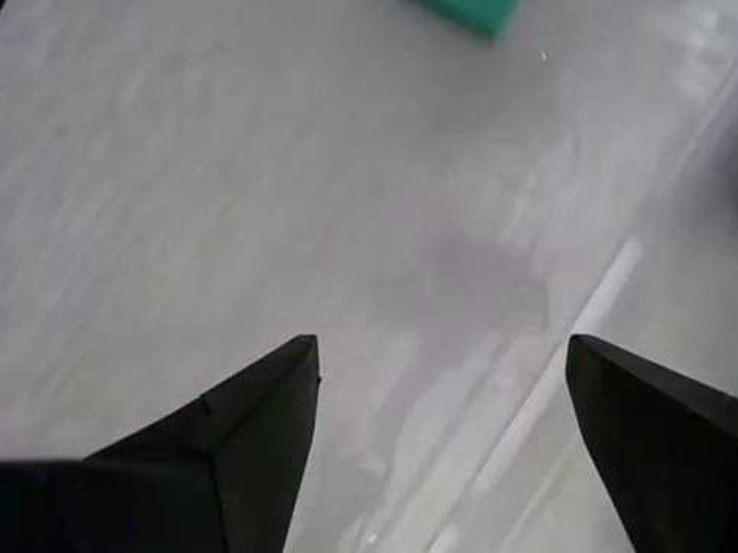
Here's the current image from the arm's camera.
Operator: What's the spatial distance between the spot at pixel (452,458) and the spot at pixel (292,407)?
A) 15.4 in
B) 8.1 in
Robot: B
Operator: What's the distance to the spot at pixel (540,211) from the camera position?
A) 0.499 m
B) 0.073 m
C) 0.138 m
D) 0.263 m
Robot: D
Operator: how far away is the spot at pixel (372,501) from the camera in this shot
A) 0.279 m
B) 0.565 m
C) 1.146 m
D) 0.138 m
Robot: A
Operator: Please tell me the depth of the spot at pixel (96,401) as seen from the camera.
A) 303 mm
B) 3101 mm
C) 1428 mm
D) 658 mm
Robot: A
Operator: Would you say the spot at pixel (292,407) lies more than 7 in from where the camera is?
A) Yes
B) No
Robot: B
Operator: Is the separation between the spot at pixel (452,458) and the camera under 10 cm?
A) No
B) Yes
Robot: A
